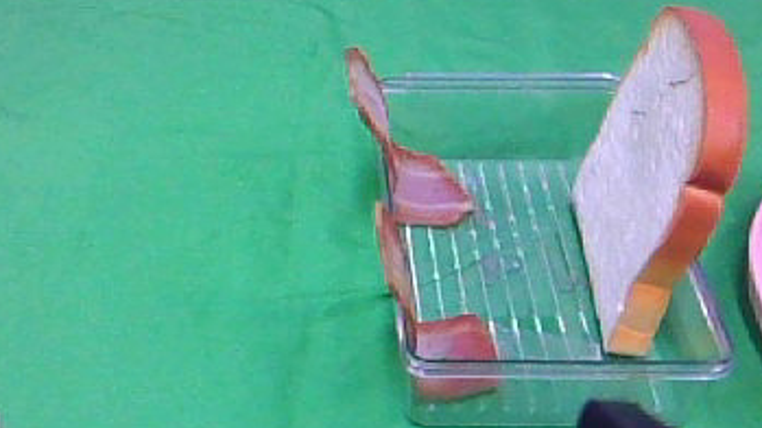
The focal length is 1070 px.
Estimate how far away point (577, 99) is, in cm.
57.0
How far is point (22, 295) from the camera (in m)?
0.513
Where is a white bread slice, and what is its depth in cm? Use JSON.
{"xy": [660, 169], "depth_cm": 45.6}
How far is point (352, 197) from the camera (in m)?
0.565
